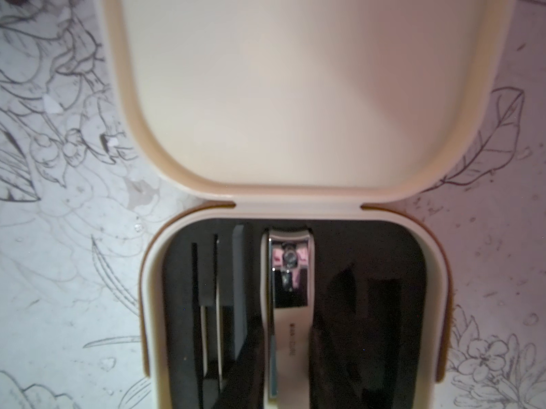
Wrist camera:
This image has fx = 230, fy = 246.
- How far back from the lens is the surface at 208,211?
- ~0.089 m
- How far back from the lens is the shiny nail clipper at 288,283?
- ~0.085 m
- How far back from the lens is the surface at 473,300?
- ~0.097 m
- How far back from the lens is the surface at 118,151?
- ~0.094 m
